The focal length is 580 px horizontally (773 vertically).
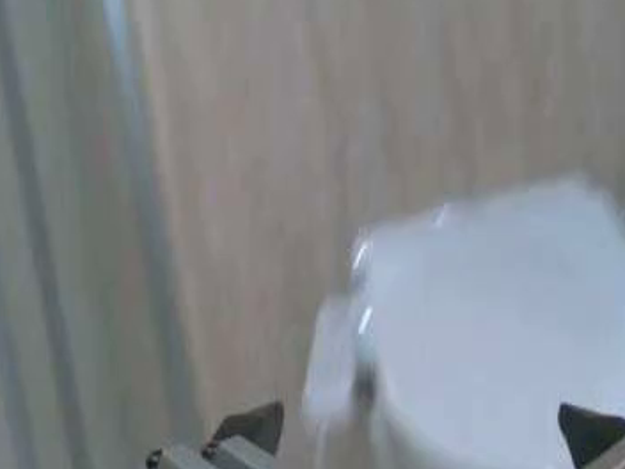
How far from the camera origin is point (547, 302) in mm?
649

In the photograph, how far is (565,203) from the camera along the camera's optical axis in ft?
2.66

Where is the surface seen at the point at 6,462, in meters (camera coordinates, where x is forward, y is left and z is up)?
(1.216, 0.587, -0.333)

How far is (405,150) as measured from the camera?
112.6cm

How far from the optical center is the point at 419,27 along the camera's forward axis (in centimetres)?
111.0

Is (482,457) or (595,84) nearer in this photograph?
(482,457)

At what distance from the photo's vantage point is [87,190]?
46.41 inches

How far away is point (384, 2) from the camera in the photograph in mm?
1115

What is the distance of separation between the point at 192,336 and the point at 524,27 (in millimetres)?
805

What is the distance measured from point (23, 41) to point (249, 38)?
1.400 ft

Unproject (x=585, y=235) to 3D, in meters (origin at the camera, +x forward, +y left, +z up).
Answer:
(0.734, -0.370, 0.000)

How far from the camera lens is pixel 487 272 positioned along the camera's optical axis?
734 millimetres

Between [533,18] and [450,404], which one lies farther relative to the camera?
[533,18]

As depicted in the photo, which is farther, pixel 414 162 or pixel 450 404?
pixel 414 162

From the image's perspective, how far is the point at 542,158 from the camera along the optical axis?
1.10m

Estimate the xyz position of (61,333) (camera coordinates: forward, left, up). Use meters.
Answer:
(1.194, 0.477, -0.142)

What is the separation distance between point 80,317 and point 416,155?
69.6 cm

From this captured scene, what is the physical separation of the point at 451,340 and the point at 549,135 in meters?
0.59

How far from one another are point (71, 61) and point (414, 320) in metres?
0.81

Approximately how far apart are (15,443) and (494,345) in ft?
3.27

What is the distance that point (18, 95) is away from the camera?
1.19 meters
